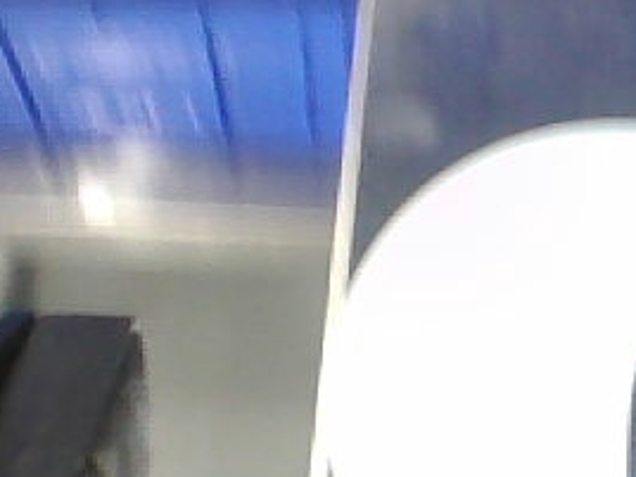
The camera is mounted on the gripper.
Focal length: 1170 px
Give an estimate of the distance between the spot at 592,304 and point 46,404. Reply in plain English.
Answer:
Around 11.4 in, point to point.
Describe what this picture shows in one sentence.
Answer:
A blurry close-up shows a bright white curved object against a dark grey panel on the right, with a blue ridged surface at the upper left, a pale grey area below it and a dark piece in the lower left corner.
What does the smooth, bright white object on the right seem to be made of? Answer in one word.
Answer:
Plastic
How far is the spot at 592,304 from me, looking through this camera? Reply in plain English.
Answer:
It's about 14.6 in away.
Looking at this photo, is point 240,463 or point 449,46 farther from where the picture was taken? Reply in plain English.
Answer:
Probably point 240,463.
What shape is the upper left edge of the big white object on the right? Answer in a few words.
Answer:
A smooth, rounded curve
